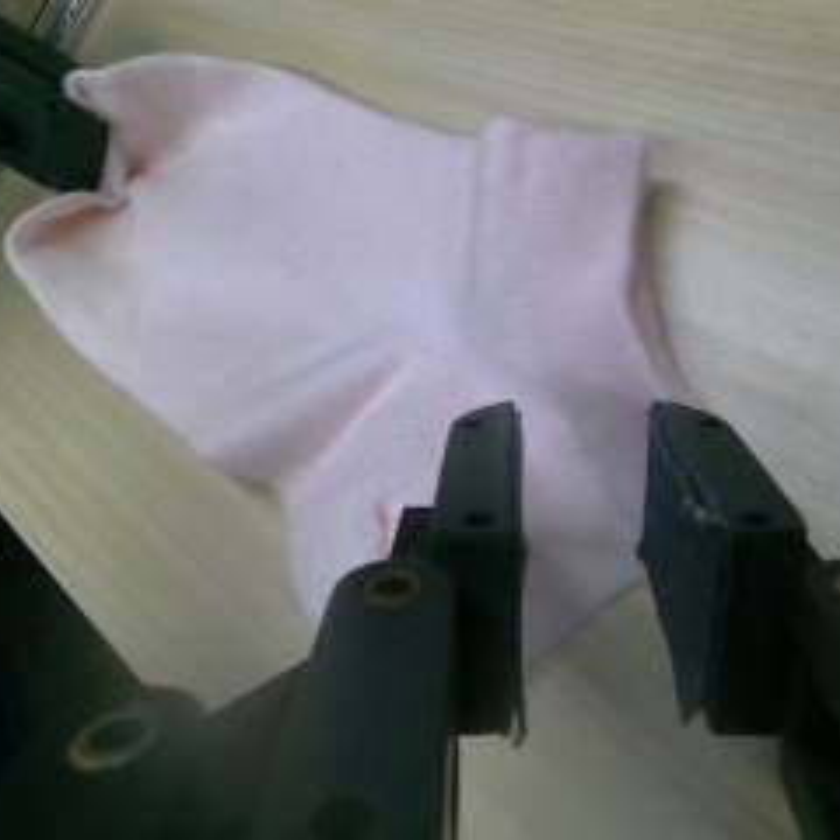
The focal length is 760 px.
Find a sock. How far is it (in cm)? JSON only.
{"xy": [341, 295], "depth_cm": 14.8}
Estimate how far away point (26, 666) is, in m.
0.267
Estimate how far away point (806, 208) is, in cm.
11.5
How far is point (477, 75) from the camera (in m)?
0.152
